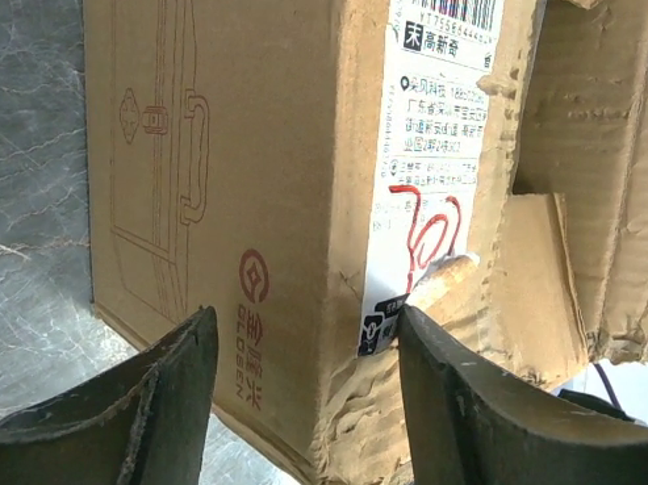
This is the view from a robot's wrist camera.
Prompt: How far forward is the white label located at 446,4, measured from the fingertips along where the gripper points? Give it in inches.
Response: 1.8 in ahead.

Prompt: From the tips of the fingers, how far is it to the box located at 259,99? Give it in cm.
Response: About 6.2 cm straight-line.

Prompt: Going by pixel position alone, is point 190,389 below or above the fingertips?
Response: In the picture, point 190,389 is below the fingertips.

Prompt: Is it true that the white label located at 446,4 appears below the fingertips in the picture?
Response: No.

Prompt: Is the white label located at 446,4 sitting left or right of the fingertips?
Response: Should be right.

